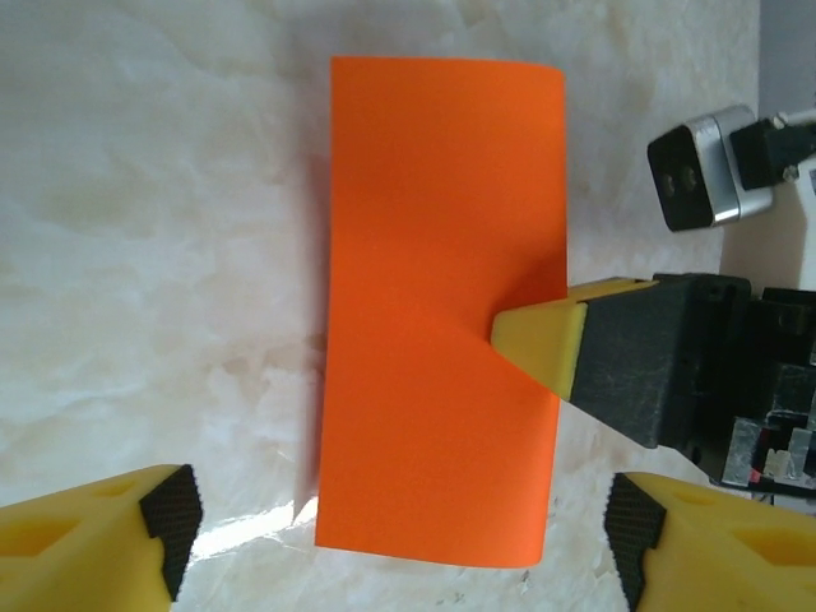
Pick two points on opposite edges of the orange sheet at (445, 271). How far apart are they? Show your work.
True size ~ 20.1 cm
Opposite edges: (435, 562), (453, 60)
Size in pixels = sqrt((453 - 435)**2 + (562 - 60)**2) = 502 px
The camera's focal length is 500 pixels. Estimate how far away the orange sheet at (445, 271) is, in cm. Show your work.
Distance from the camera = focal length * true size / size in pixels = 500 * 20.1 / 502 = 20.0 cm
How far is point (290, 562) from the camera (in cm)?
21.4
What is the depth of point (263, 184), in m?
0.201
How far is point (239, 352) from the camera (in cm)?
19.7
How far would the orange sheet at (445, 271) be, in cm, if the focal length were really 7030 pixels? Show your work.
Distance from the camera = focal length * true size / size in pixels = 7030 * 20.1 / 502 = 281.5 cm
